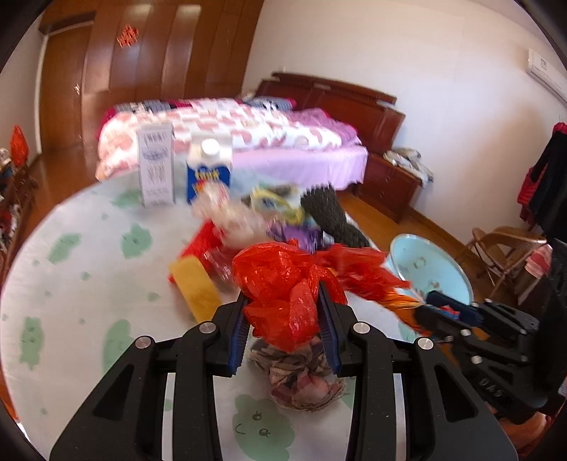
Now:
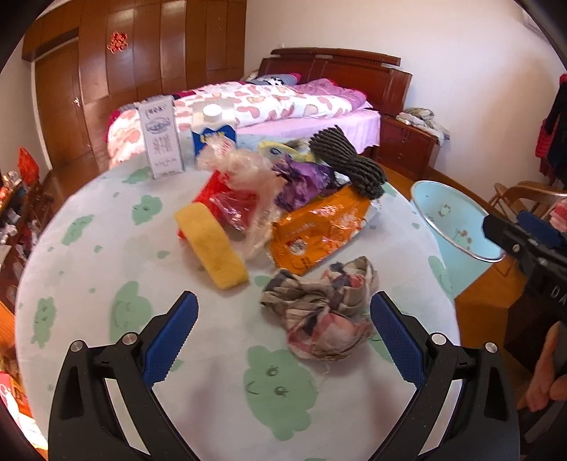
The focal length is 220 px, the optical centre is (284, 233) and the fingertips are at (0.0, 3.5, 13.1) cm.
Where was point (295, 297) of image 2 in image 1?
[279, 357]
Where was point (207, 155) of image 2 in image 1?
[203, 203]
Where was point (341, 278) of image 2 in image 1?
[320, 345]
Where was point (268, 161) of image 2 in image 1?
[262, 221]
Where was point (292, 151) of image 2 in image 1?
[283, 204]
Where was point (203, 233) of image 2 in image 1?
[198, 292]
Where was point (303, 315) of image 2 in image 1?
[285, 374]
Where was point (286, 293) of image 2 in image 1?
[272, 354]
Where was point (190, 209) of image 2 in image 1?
[185, 264]
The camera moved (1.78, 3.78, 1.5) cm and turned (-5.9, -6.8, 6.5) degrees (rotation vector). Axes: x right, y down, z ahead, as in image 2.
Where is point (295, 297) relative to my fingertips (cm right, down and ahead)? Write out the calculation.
Same point in image 1: (279, 357)
Lens distortion: too large to triangulate
Estimated depth ≈ 14.4 cm
Right of the camera ≈ 0.8 cm
Down from the camera ≈ 4.4 cm
From the fingertips = (right, down, depth) − fingertips = (0.8, 4.4, 14.4) − (0.0, 3.5, 13.1) = (0.8, 0.9, 1.3) cm
Would the fingertips close on that exact spot? maybe
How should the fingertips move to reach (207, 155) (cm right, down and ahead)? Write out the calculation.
Same point in image 1: (203, 203)
Lens distortion: too large to triangulate
Estimated depth ≈ 21.6 cm
Right of the camera ≈ -8.2 cm
Down from the camera ≈ -8.3 cm
From the fingertips = (right, down, depth) − fingertips = (-8.2, -8.3, 21.6) − (0.0, 3.5, 13.1) = (-8.2, -11.8, 8.5) cm
Would the fingertips close on that exact spot? no
